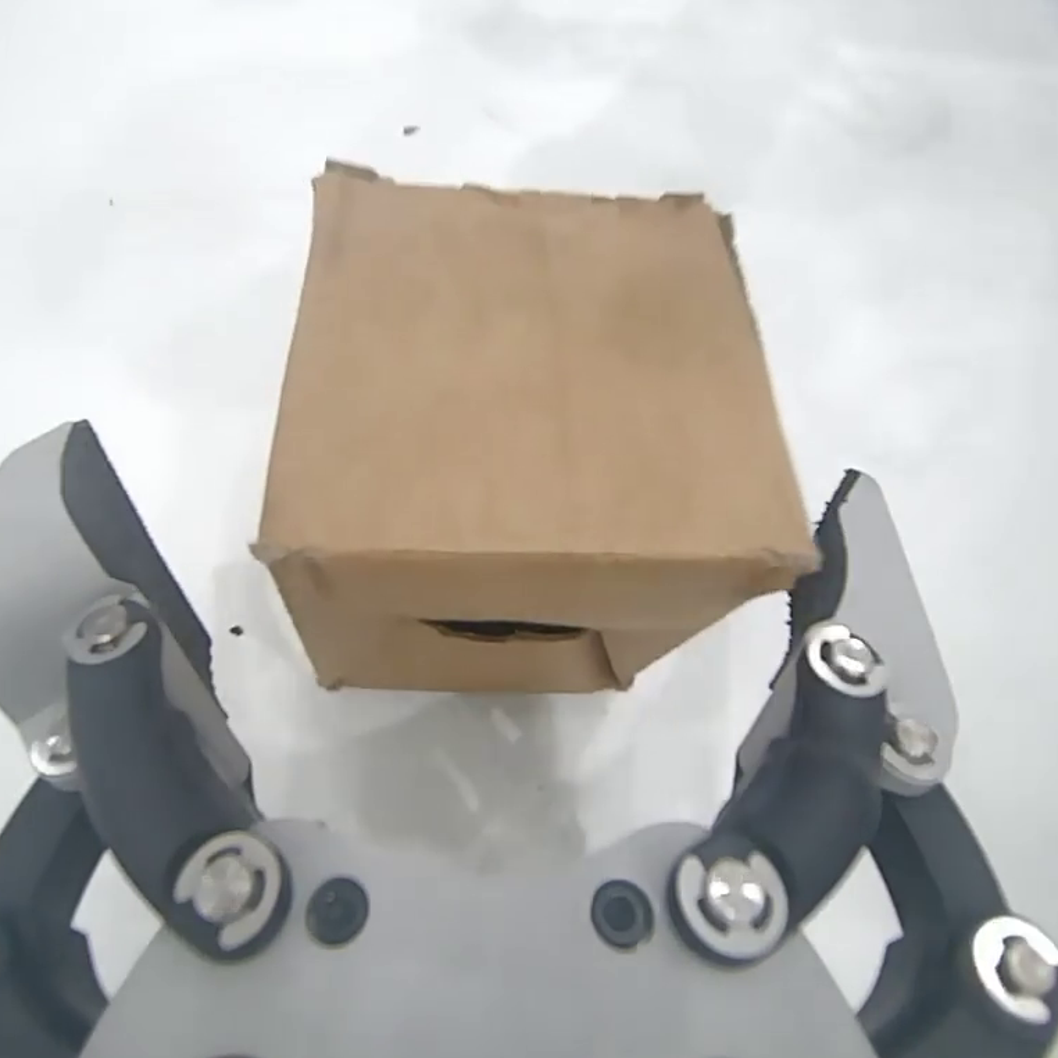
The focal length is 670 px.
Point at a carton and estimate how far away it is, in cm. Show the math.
Location: (529, 421)
Edge pixels: (276, 419), (793, 466)
Size in the image = √((793 − 276)² + (466 − 419)²) = 519 px
True size ≈ 7.6 cm
Distance from the camera = focal length × true size ÷ size in the image = 670 × 7.6 ÷ 519 = 9.8 cm
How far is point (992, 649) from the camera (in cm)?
17.9
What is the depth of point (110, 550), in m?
0.088
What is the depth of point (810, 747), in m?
0.074
